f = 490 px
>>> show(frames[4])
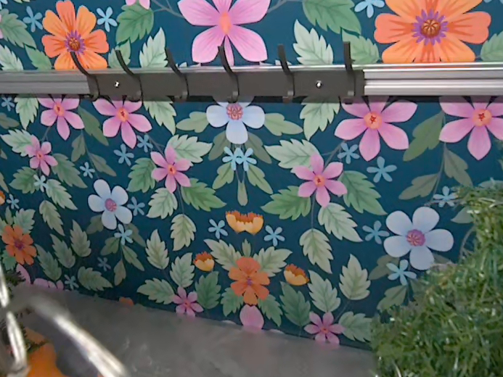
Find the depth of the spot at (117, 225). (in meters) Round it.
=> 0.85 m
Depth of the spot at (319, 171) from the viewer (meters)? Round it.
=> 0.68 m
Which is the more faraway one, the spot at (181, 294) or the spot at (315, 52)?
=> The spot at (181, 294)
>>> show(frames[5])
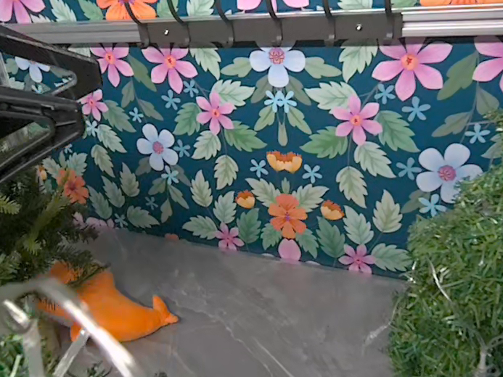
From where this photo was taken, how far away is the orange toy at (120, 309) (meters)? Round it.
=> 0.75 m
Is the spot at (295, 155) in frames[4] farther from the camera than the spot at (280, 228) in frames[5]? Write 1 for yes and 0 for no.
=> 0
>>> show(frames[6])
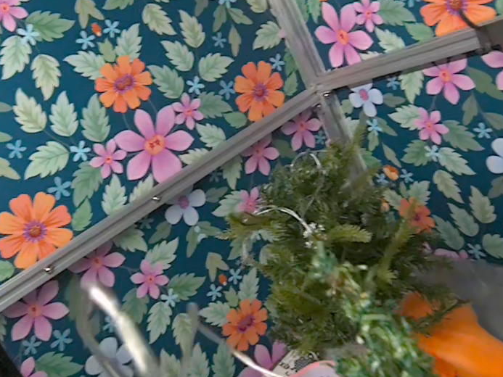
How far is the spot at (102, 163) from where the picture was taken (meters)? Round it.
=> 0.84 m
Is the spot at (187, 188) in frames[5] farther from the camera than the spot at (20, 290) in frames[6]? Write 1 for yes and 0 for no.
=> 1
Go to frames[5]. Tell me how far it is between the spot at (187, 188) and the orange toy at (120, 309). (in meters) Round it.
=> 0.26 m
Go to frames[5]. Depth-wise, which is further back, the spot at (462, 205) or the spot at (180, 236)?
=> The spot at (180, 236)
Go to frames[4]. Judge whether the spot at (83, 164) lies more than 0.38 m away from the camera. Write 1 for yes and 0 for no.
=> 1
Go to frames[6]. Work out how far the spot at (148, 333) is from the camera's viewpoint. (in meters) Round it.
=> 0.90 m
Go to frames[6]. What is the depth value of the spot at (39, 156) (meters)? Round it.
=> 0.79 m
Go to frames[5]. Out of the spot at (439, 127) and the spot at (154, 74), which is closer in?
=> The spot at (439, 127)
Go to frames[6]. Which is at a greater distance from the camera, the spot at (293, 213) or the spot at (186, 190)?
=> The spot at (186, 190)
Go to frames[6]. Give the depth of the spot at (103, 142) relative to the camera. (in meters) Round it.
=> 0.84 m
